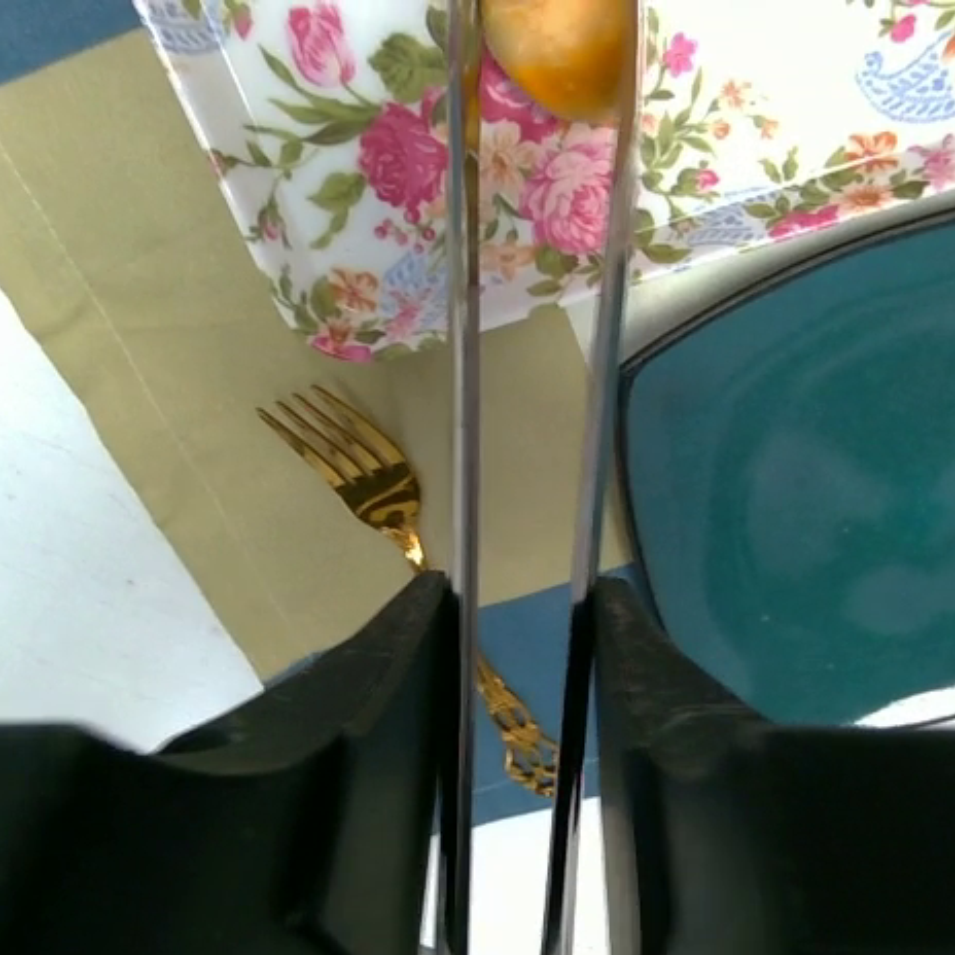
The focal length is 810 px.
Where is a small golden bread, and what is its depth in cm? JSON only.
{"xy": [558, 46], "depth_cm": 18.2}
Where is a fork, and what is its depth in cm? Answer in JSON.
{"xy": [367, 470], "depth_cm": 26.4}
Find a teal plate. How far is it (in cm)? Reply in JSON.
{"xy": [836, 474], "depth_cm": 25.7}
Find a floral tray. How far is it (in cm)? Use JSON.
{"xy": [342, 186], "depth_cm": 22.3}
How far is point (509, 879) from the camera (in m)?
0.368
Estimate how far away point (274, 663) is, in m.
0.301
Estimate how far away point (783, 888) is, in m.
0.031
